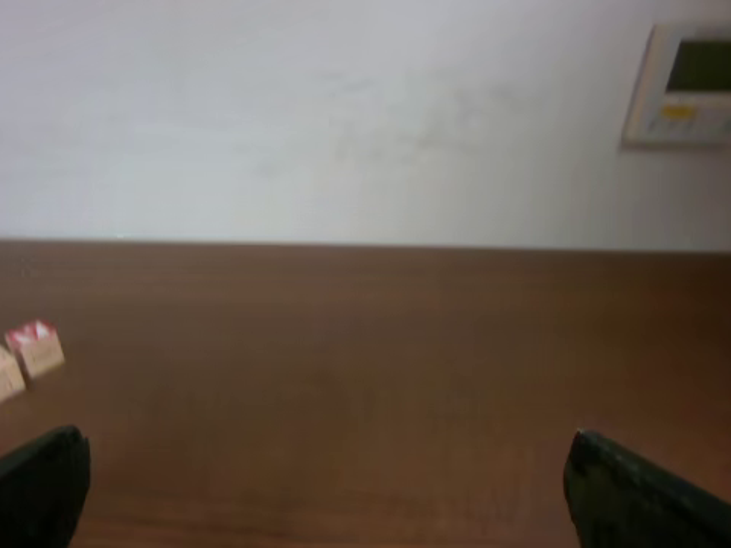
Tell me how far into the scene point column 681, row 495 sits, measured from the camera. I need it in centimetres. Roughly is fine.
It's 7cm away.
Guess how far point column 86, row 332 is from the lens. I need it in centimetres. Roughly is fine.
Looks like 45cm.
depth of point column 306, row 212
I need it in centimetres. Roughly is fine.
It's about 63cm away.
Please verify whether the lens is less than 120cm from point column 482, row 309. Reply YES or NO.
YES
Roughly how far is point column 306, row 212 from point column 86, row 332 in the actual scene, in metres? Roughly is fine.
The distance is about 0.30m.
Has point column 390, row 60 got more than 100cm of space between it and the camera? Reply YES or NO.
NO
